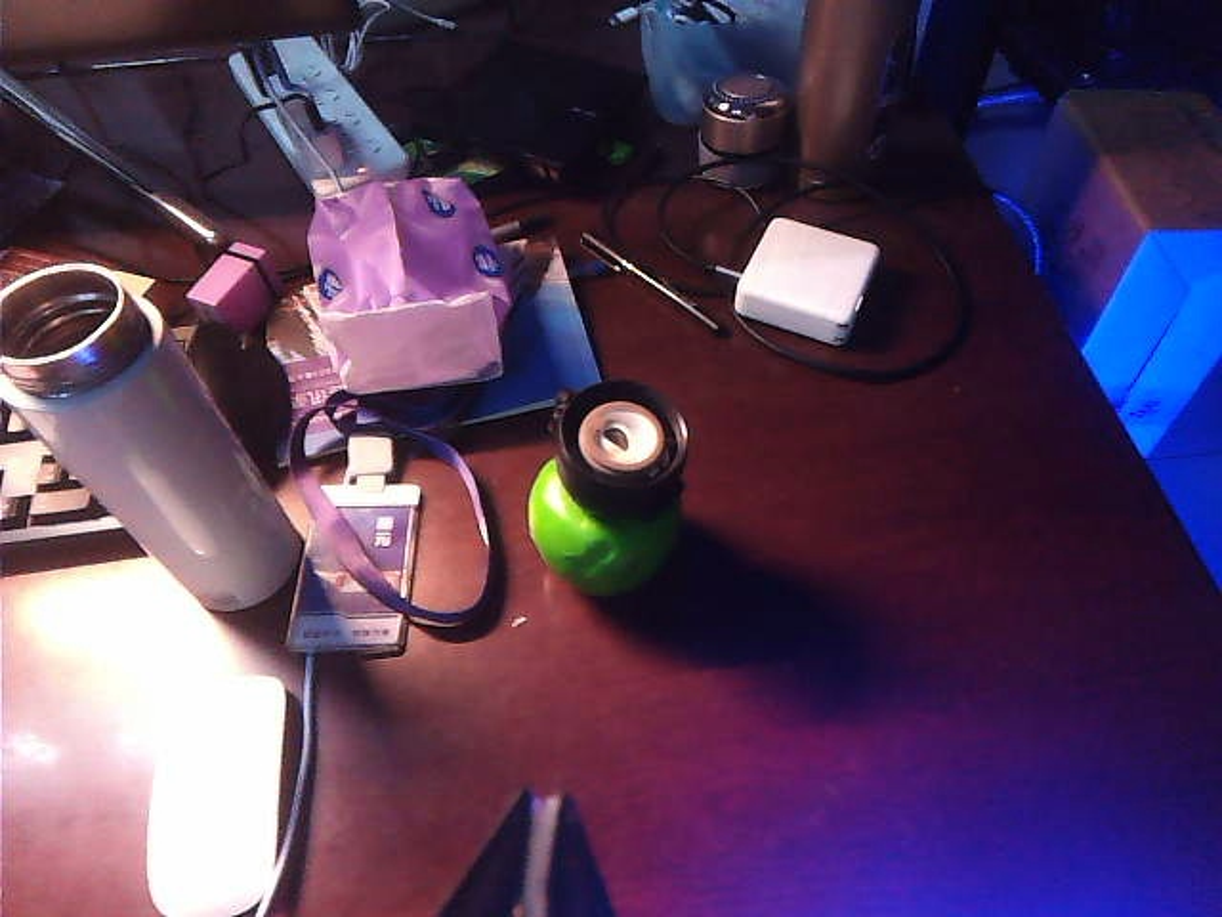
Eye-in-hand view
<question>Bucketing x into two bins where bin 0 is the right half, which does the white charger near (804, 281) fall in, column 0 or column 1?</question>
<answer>column 0</answer>
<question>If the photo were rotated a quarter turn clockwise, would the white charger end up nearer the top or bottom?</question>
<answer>bottom</answer>
